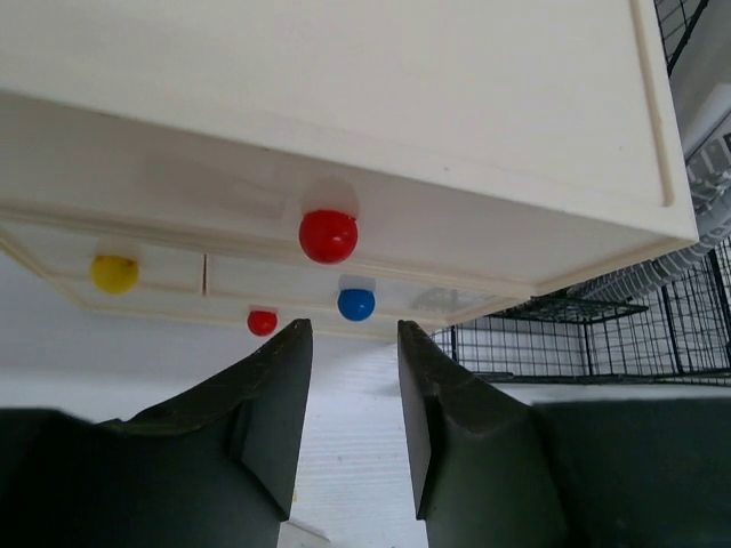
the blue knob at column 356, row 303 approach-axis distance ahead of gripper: 51 mm
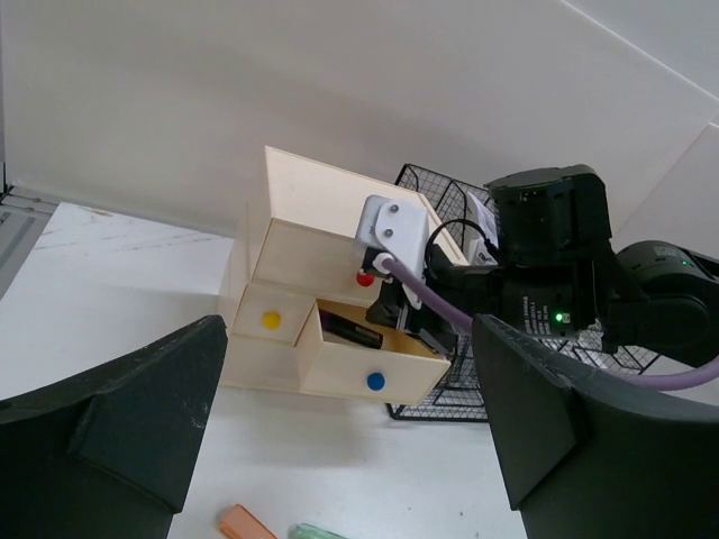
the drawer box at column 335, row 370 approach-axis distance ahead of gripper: 125 mm
